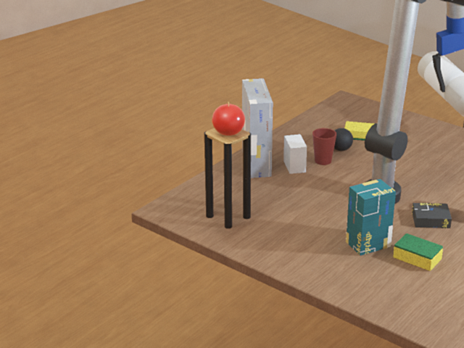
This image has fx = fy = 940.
<question>Does the box at x=370, y=217 fall at a range of less than 4 m from the camera? Yes or no?</question>
<answer>Yes.</answer>
<question>Tell me how far it is between the sponge at x=417, y=251 and point x=438, y=80. Give it in m.</question>
<answer>0.61</answer>
<question>Which is further off, the sponge at x=417, y=251 or point x=278, y=6?</question>
<answer>point x=278, y=6</answer>
<question>How far off is point x=320, y=147 from whoever took this picture (m)?</question>
<answer>2.59</answer>
<question>I need the actual distance from the ball at x=343, y=139 to the box at x=370, y=217, not the on-screen one. Give it in m.</question>
<answer>0.51</answer>
<question>Can you tell how far point x=33, y=126 is from the camera (m)?</question>
<answer>4.73</answer>
